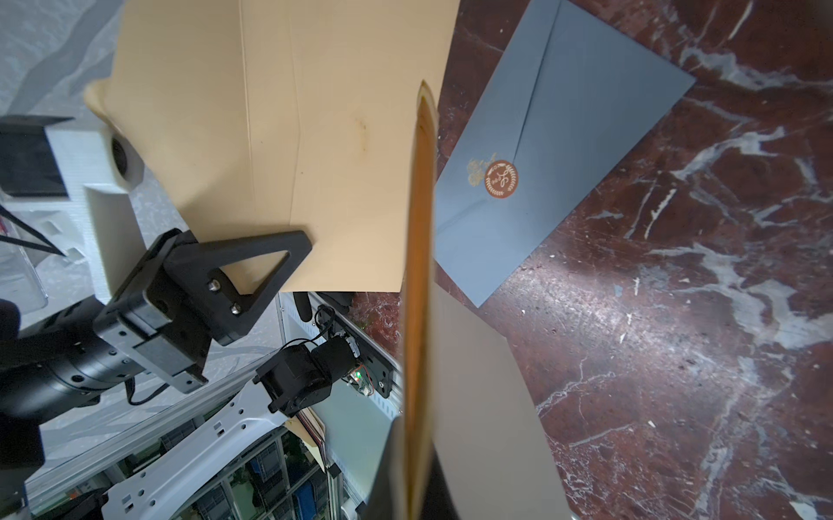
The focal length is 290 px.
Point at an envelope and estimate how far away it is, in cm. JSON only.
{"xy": [579, 91], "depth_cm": 19.6}
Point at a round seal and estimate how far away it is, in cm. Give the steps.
Location: (501, 172)
Opposite edges: (484, 178), (517, 180)
Size in the image = √((517 - 484)² + (180 - 178)²) = 33 px
True size ≈ 2.8 cm
Distance = focal length · true size / size in the image = 290 · 2.8 / 33 = 24.6 cm
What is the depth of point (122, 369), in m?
0.18
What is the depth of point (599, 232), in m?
0.21
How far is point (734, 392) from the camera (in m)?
0.19
